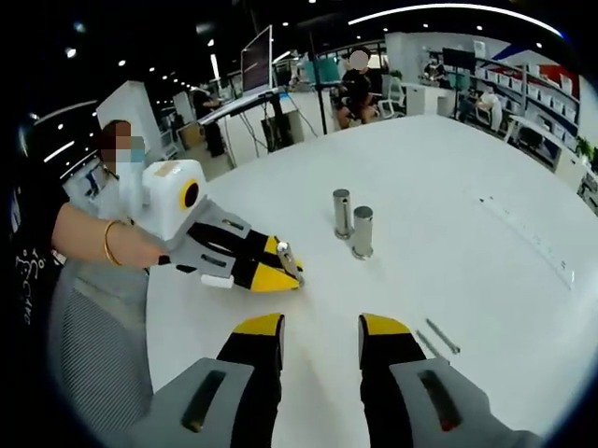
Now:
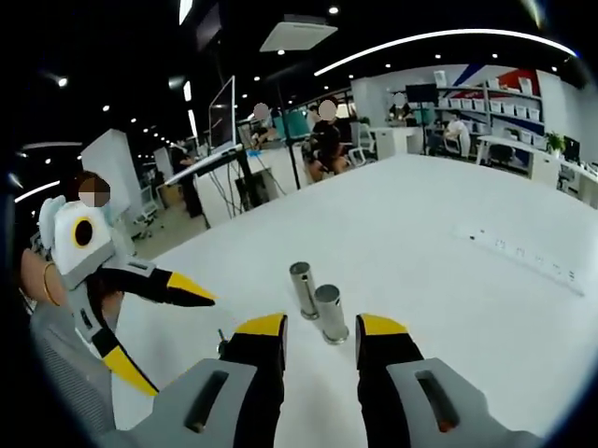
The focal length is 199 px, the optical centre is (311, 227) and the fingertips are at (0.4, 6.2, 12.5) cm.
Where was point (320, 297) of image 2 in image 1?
[357, 214]
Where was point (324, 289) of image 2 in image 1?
[361, 209]
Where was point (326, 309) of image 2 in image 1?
[360, 225]
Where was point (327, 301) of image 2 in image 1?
[363, 217]
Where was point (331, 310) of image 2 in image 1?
[364, 226]
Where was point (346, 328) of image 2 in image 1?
[370, 249]
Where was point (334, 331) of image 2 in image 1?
[363, 248]
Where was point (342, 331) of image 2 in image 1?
[368, 250]
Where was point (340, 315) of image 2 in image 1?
[369, 235]
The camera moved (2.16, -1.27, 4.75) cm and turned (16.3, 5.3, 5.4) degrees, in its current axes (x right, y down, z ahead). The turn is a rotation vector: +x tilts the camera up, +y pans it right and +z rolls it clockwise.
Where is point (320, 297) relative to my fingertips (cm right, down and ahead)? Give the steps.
Match in image 1: (357, 214)
Lens distortion: too large to triangulate
Depth by eye ≈ 14.0 cm
Right of the camera ≈ 0.6 cm
Down from the camera ≈ 5.1 cm
From the fingertips = (right, down, depth) − fingertips = (0.6, 5.1, 14.0) − (0.4, 6.2, 12.5) = (0.2, -1.1, 1.5) cm
Between the fingers? maybe
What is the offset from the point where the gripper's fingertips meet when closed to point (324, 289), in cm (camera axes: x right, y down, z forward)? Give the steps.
Match in image 1: (361, 209)
Lens distortion: too large to triangulate
Depth by eye ≈ 14.5 cm
Right of the camera ≈ 1.0 cm
Down from the camera ≈ 4.7 cm
From the fingertips = (right, down, depth) − fingertips = (1.0, 4.7, 14.5) − (0.4, 6.2, 12.5) = (0.6, -1.5, 2.0) cm
Between the fingers? no
